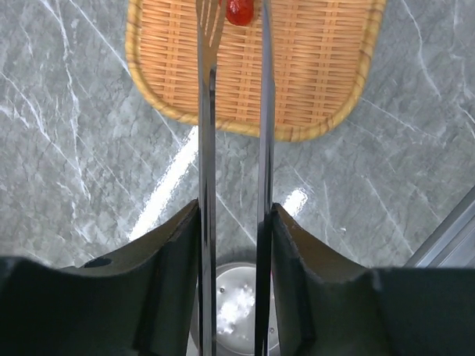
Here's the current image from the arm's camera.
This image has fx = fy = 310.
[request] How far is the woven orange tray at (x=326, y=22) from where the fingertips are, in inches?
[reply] 7.2 inches.
